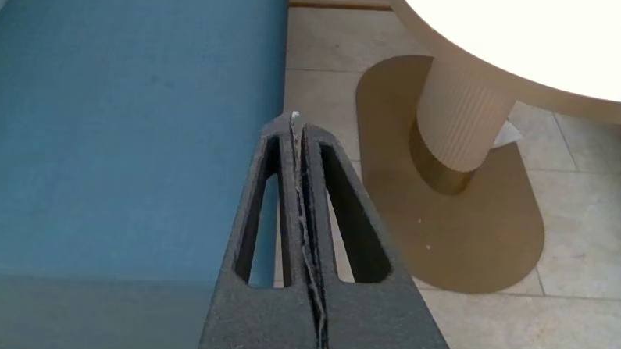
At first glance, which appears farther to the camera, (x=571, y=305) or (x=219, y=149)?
(x=571, y=305)

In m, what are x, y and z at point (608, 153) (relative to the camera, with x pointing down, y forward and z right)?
(-0.057, 1.422, 0.761)

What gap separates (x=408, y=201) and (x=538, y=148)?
16.39 inches

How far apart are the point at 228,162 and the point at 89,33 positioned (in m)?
0.36

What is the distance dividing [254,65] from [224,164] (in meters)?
0.20

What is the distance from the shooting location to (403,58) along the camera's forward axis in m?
1.56

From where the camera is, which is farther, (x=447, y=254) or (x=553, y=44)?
(x=447, y=254)

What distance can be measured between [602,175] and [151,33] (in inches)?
45.67

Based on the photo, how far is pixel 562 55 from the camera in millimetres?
382

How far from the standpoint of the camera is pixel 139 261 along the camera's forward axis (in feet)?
1.82

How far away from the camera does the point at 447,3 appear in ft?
1.35

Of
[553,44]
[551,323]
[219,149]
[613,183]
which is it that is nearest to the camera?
[553,44]

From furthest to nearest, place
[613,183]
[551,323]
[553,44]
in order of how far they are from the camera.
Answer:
[613,183], [551,323], [553,44]

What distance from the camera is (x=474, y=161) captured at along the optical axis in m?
1.17

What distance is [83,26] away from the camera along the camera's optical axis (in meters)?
0.80

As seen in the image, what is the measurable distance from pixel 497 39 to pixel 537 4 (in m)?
0.07

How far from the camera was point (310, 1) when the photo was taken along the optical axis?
170.1 cm

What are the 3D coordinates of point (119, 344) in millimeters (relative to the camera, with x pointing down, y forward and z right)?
(251, 732, -282)

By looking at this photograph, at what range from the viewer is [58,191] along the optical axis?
23.48 inches

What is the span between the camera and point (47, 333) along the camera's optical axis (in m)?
0.70

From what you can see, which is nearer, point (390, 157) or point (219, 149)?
point (219, 149)

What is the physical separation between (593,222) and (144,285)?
111.0 centimetres

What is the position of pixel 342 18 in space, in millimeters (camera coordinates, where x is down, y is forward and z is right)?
(-510, 1677, 100)
